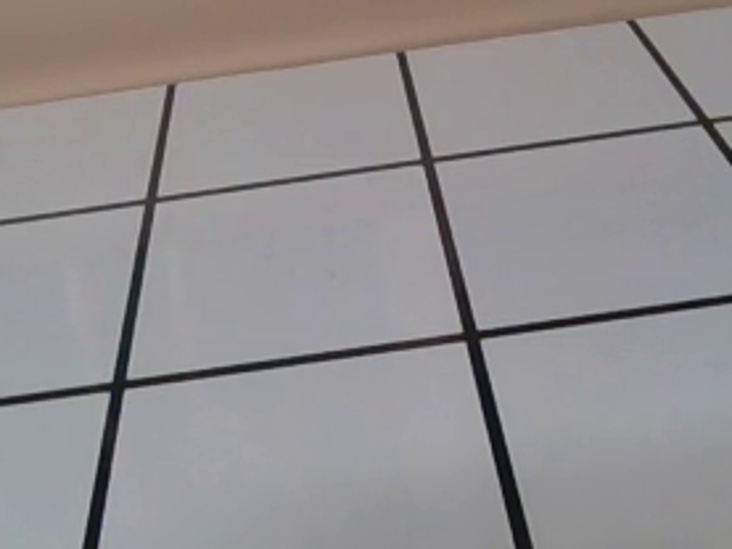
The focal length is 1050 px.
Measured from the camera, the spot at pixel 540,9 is 48 cm away.
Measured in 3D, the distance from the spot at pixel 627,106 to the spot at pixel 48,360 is 23 cm.
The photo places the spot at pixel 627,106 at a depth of 39 cm.
